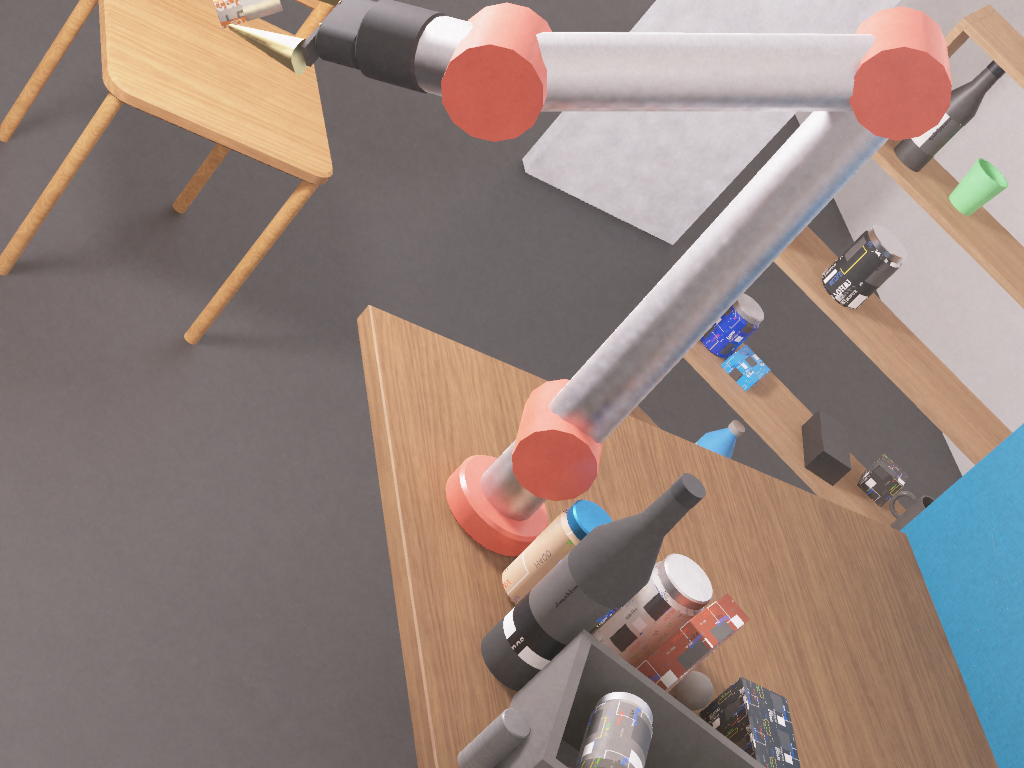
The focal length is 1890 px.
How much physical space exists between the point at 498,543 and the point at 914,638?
740 millimetres

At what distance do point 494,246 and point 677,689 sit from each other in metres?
2.506

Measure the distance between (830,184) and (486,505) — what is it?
529 millimetres

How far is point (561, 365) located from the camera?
4.311 metres

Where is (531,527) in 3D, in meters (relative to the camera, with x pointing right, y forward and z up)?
(0.022, 2.088, -0.158)

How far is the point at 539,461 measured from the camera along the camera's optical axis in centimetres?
200.7

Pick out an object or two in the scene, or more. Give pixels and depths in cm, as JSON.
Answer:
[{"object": "ball", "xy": [694, 691], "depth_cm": 207.2}]

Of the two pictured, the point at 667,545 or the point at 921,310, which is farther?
the point at 921,310

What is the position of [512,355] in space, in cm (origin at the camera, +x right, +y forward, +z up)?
(0.1, 420.8, 6.3)

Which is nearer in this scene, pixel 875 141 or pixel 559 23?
pixel 875 141

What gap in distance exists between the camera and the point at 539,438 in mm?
1991

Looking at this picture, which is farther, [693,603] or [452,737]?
[693,603]

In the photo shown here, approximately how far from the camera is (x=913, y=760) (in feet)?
7.611

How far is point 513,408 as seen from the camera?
2297 mm

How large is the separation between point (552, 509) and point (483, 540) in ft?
0.537

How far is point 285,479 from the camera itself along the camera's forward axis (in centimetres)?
343.2

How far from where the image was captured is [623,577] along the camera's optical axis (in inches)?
72.48

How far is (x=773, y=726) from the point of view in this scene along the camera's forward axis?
204.6 centimetres
